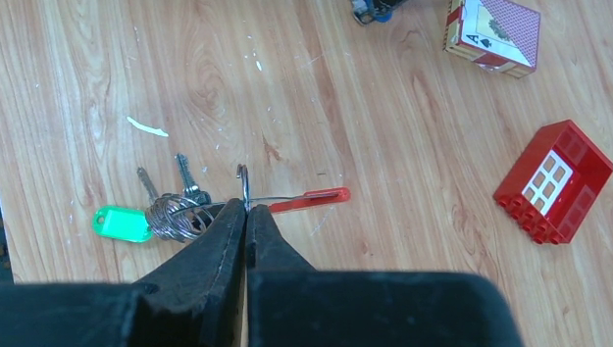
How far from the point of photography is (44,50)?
11.70 inches

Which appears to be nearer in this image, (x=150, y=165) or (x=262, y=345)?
(x=262, y=345)

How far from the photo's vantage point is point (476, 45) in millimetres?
404

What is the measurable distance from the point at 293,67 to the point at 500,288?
0.272 m

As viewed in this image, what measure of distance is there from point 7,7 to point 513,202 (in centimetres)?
44.7

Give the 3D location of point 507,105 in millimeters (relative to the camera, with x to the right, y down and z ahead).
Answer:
(197, -68, 433)

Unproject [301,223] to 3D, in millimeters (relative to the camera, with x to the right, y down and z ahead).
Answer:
(-5, 41, 346)

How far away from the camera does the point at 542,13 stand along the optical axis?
0.467 metres

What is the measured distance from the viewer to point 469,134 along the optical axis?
0.413 m

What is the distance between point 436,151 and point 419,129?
26mm

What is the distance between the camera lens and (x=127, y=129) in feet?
1.018

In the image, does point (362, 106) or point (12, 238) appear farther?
point (362, 106)

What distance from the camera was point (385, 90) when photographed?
390 mm

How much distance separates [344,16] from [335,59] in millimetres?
44

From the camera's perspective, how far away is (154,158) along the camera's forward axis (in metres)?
0.314

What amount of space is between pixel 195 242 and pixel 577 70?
19.65 inches

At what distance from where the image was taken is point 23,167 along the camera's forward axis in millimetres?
282

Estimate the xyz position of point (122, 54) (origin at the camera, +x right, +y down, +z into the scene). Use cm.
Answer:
(-14.6, -9.4, 31.6)

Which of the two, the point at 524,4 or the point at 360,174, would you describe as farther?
the point at 524,4

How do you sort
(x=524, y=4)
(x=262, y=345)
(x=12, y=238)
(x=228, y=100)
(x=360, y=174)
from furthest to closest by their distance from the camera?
(x=524, y=4), (x=360, y=174), (x=228, y=100), (x=12, y=238), (x=262, y=345)

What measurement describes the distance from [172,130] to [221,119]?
40 millimetres

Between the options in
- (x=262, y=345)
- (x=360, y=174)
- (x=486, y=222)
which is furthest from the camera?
(x=486, y=222)

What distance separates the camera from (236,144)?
33.7 centimetres
